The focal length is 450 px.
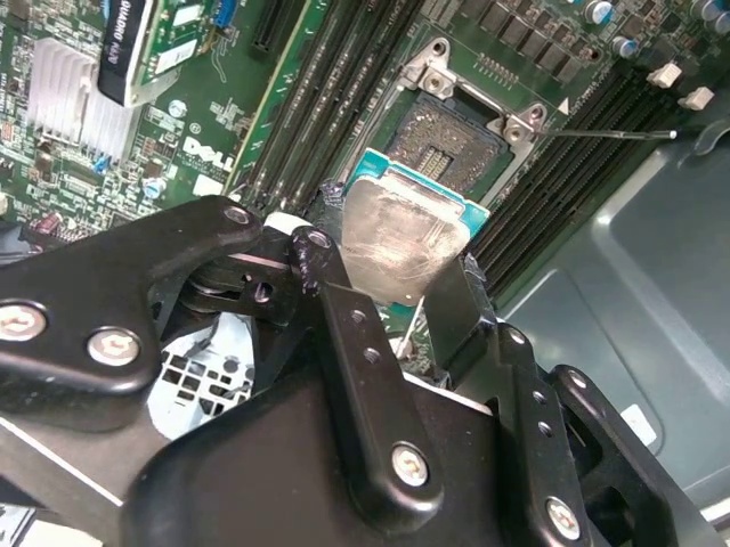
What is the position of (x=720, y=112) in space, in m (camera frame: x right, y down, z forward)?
(0.159, -0.071, 0.198)

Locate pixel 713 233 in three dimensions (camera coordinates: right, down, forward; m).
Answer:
(0.143, -0.016, 0.183)

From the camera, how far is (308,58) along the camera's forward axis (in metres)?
0.198

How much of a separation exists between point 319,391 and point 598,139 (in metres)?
0.204

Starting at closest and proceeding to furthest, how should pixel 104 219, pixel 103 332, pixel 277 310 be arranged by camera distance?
pixel 103 332 → pixel 277 310 → pixel 104 219

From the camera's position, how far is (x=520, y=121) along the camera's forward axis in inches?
8.26

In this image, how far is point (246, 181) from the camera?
8.84 inches

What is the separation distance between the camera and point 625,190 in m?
0.232

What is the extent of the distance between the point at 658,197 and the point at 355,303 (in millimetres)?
194

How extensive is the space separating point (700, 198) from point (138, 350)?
0.740ft

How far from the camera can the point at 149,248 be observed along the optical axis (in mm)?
81

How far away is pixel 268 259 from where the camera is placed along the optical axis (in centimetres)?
10.7

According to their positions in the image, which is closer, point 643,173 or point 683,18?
point 683,18

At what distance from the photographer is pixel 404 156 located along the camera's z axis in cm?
22.2

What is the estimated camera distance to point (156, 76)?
150 millimetres

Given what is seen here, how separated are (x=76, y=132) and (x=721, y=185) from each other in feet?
0.950

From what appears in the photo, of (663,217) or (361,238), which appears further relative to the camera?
(663,217)

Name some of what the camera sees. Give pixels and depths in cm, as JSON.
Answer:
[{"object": "dark socket", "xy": [456, 141], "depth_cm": 21.8}, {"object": "cpu", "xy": [399, 242], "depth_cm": 14.5}]
